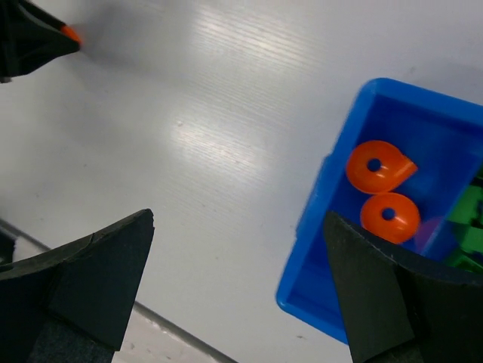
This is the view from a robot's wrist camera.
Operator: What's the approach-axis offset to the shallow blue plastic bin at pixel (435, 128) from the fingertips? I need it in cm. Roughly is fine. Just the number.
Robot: 12
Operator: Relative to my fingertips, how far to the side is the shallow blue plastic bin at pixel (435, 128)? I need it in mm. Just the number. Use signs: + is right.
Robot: 166
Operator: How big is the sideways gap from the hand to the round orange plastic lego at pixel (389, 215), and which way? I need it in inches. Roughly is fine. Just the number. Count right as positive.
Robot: 5
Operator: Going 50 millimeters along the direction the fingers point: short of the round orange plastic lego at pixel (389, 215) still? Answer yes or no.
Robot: yes
